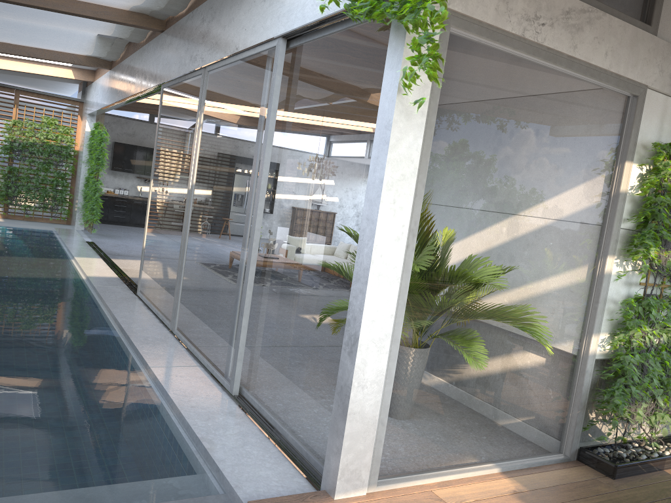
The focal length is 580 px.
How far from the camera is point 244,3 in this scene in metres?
4.95

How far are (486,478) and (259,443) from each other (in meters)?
1.45

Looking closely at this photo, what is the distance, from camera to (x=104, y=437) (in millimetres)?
3628

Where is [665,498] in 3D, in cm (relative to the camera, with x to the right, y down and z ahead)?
(213, 159, 375)

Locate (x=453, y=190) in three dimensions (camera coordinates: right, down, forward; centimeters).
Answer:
(67, -34, 328)

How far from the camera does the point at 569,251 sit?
385cm

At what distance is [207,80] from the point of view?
5.74m

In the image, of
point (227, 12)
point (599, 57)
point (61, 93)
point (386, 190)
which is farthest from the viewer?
point (61, 93)

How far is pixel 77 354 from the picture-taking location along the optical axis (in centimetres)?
511

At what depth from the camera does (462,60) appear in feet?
10.4

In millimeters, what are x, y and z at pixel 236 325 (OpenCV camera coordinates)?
(-779, 583, 4557)

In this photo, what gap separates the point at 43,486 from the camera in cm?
300

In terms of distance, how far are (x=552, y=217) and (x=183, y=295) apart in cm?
368

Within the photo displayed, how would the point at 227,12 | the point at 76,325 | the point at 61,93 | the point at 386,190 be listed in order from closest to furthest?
the point at 386,190
the point at 227,12
the point at 76,325
the point at 61,93

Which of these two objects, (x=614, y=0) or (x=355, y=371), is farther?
(x=614, y=0)

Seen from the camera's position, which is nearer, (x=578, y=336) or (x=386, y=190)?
(x=386, y=190)

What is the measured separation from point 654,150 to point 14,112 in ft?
45.8

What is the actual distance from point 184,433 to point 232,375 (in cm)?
72

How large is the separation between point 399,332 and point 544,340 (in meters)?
1.25

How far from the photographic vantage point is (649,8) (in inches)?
153

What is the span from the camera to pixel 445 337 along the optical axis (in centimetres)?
341

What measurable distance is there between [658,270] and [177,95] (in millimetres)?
5236

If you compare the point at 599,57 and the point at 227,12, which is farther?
the point at 227,12
